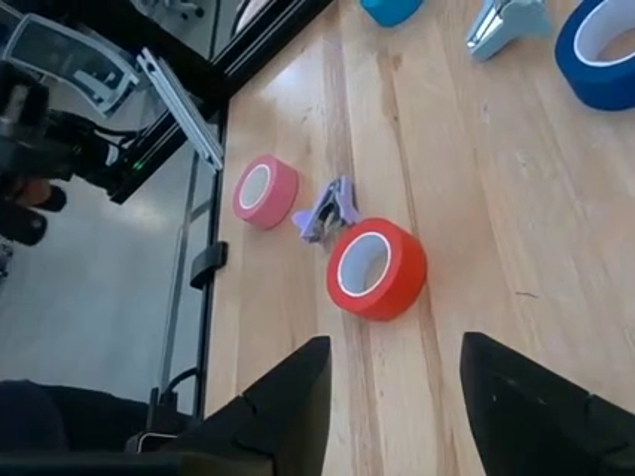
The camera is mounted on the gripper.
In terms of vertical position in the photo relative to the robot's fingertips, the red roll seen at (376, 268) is further up.
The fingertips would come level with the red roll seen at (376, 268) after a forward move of 19 cm.
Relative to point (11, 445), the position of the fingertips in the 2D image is higher.
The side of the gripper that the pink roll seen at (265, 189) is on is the left.
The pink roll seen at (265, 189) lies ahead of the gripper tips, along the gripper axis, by 31 cm.
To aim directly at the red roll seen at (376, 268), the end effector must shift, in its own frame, down.
